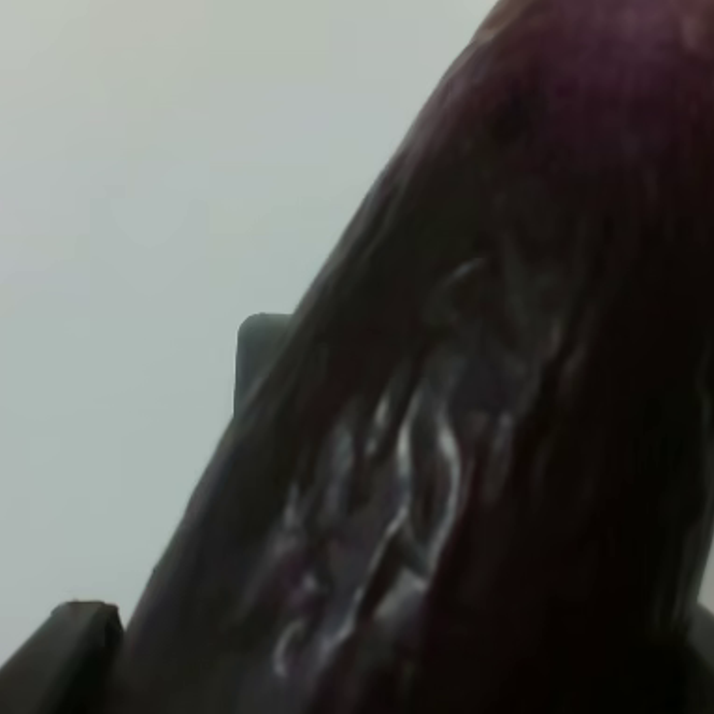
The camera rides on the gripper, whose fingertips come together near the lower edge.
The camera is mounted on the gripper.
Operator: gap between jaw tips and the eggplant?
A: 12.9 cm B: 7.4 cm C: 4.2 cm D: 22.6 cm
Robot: C
